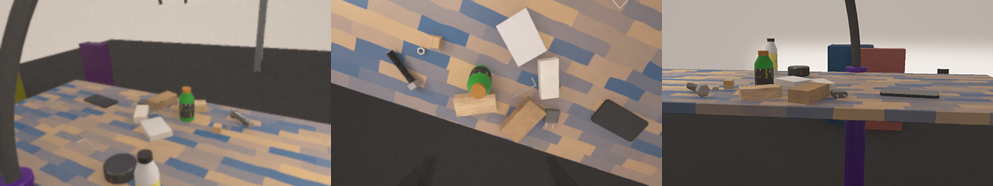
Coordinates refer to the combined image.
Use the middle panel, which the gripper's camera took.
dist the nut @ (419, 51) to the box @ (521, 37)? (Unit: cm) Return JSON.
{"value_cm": 24}
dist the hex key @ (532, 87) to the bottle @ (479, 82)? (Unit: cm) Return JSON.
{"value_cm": 17}
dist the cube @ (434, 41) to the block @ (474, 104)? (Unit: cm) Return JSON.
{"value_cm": 18}
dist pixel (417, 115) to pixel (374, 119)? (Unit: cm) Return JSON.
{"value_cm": 28}
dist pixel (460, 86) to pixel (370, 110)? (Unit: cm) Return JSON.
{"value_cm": 107}
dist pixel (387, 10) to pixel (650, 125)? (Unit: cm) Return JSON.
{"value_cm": 74}
